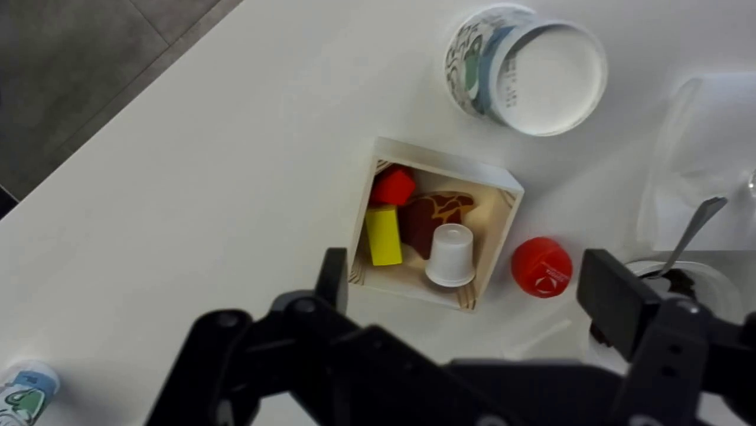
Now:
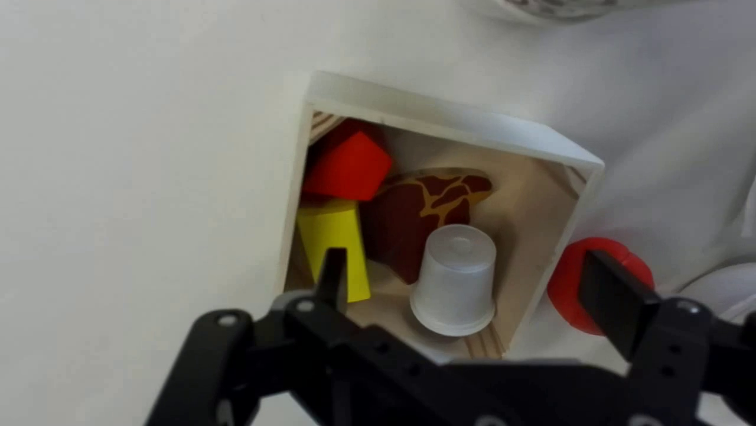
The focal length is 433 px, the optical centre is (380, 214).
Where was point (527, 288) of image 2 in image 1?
[489, 259]
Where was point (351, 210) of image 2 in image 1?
[392, 211]
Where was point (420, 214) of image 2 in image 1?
[432, 217]
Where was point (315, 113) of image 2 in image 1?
[379, 160]
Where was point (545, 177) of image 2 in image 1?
[500, 197]
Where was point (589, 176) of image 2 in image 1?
[516, 196]
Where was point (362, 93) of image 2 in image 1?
[402, 151]
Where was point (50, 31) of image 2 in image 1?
[249, 115]
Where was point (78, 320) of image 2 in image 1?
[231, 271]
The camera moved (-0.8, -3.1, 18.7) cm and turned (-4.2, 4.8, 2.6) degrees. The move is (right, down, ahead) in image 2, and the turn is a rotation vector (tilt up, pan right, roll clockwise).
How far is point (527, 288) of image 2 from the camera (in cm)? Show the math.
In image 1: (489, 259)
Lens distortion: small
Without the rotation = (489, 259) rotated by (4.2, -4.8, -2.6) degrees = (452, 223)
Shift in x = 452 - 527 = -75 px
Pixels from centre = 452 - 380 = 72 px
Depth = (focal length × move right - pixels from centre × move ahead) / shift = (433 × (-0.8) - 72 × 18.7) / (-75) = (-346.4 - 1346.4) / (-75) = -1692.8 / (-75) = 22.6 cm
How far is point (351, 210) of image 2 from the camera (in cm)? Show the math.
In image 1: (392, 211)
Lens distortion: small
Without the rotation = (392, 211) rotated by (4.2, -4.8, -2.6) degrees = (355, 179)
Shift in y = 179 - 210 = -31 px
Pixels from centre = 179 - 214 = -35 px
Depth = (focal length × move down - pixels from centre × move ahead) / shift = (433 × (-3.1) - (-35) × 18.7) / (-31) = (-1342.3 - (-654.5)) / (-31) = -687.8 / (-31) = 22.2 cm
